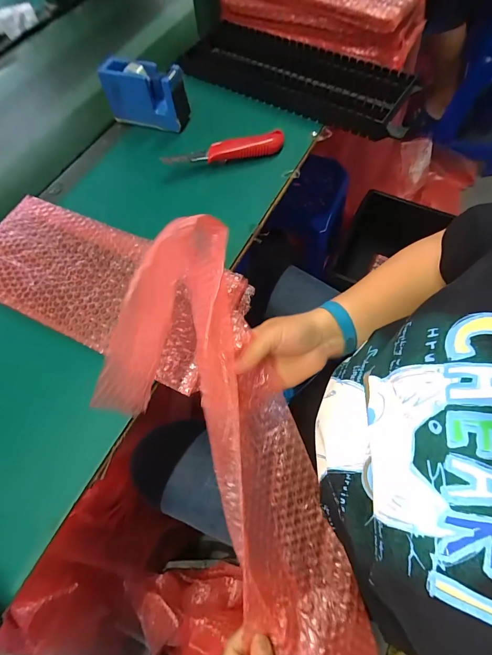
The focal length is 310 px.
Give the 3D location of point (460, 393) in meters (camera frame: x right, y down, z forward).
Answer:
(0.132, 0.041, 0.190)

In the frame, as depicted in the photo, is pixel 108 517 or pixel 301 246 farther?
pixel 301 246

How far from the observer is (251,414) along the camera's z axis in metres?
0.334

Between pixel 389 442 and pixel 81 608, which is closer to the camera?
pixel 389 442

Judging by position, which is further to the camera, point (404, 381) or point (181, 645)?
point (181, 645)

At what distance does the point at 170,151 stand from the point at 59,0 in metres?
0.638

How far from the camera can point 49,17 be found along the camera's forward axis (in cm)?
77.7

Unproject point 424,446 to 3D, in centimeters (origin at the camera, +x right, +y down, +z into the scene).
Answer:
(11.4, 7.6, 19.7)

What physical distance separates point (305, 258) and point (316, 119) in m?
0.676

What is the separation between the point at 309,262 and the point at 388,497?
1.063 meters

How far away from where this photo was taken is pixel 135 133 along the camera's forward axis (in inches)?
21.93

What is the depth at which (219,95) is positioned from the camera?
0.581m

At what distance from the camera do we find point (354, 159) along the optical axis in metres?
1.215

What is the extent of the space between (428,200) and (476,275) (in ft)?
4.585

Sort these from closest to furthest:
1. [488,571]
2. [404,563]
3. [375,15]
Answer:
[488,571] → [404,563] → [375,15]

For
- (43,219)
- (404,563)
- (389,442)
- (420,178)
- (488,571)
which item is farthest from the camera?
(420,178)

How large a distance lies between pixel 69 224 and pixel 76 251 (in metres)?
0.047

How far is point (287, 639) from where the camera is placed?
29.5 cm

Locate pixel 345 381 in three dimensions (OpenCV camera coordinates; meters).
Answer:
(0.101, 0.055, 0.313)

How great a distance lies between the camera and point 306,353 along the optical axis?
33.3 centimetres

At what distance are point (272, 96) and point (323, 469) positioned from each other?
0.586 meters

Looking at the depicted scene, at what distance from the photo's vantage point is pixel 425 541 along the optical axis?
0.582 ft

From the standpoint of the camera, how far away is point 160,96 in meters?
0.518
